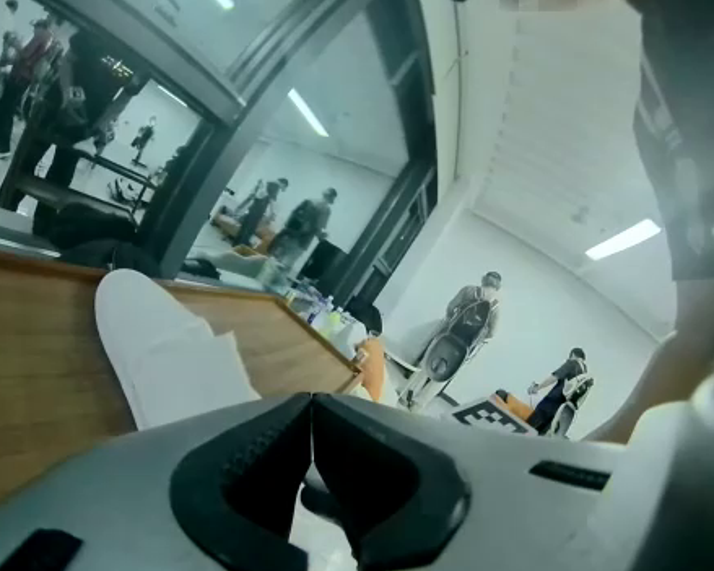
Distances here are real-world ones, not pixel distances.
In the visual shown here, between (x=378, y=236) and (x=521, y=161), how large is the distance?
1998 mm

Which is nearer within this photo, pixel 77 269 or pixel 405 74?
pixel 77 269

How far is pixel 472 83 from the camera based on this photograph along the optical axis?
5.388 feet

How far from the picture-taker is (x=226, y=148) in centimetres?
57.5

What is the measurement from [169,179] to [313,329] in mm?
670

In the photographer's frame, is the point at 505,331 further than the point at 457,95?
Yes

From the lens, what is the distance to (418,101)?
162.8 centimetres

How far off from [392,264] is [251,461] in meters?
3.126

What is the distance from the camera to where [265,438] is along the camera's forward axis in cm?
6.8

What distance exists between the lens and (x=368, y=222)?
2436mm

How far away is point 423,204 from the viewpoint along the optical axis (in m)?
2.777

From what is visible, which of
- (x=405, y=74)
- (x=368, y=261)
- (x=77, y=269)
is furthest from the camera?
(x=368, y=261)

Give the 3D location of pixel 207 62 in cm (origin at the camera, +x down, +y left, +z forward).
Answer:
(-57.3, 34.8, 41.0)

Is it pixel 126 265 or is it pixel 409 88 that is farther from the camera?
pixel 409 88

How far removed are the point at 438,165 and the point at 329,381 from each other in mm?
2432

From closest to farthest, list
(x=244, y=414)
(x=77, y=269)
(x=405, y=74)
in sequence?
(x=244, y=414) → (x=77, y=269) → (x=405, y=74)

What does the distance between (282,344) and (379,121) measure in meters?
1.970

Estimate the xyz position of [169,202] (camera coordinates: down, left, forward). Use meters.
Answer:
(-0.262, 0.568, 0.595)

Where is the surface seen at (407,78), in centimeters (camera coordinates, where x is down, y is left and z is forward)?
(-148.2, -42.9, 148.5)

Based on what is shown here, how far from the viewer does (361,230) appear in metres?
2.457

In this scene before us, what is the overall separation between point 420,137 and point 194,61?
216.2cm

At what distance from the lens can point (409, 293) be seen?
3620 mm

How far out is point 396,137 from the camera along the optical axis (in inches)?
79.66
